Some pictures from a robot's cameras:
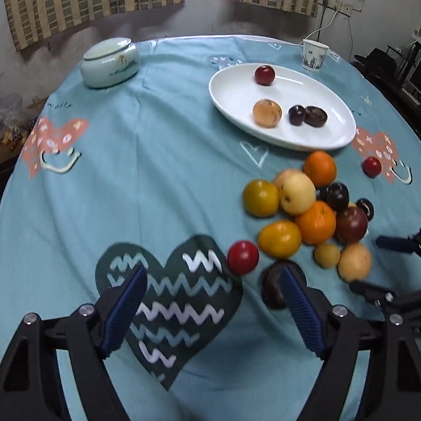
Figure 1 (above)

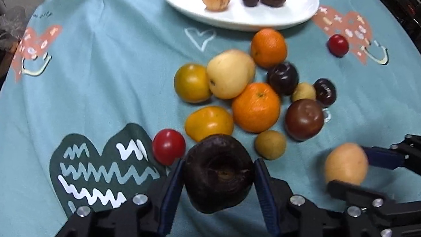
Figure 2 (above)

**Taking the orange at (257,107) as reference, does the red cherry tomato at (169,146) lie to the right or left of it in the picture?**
left

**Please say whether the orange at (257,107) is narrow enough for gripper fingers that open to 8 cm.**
yes

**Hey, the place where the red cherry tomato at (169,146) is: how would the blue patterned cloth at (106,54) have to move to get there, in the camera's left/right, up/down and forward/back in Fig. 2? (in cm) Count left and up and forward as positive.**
[-10.7, -10.6, -6.4]

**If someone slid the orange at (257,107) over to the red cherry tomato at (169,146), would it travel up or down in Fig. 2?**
down

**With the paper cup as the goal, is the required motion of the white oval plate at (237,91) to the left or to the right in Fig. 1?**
right

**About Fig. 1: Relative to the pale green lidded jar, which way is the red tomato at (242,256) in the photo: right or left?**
right

